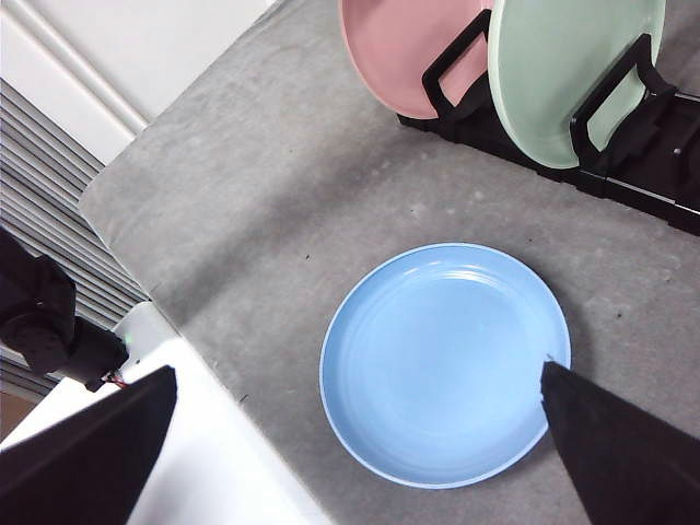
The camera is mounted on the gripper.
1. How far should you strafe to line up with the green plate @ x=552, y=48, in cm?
right 14.9 cm
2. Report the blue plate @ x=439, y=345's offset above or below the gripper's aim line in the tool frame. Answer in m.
down 0.140 m
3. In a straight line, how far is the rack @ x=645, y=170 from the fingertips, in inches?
about 15.1 in
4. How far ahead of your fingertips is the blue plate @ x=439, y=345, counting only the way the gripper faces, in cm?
about 25.0 cm
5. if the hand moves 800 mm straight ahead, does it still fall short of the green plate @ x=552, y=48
no
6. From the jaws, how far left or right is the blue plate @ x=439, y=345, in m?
right 0.066 m
